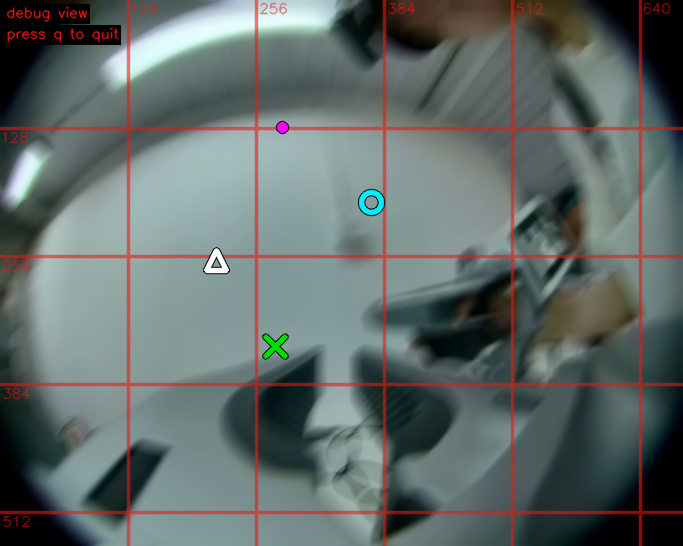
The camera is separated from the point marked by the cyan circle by 616 mm.
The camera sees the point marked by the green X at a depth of 444 mm.
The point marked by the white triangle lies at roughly 452 mm from the camera.
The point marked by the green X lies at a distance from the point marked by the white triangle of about 339 mm.
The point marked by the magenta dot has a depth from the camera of 625 mm.
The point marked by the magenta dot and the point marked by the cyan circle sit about 619 mm from each other.
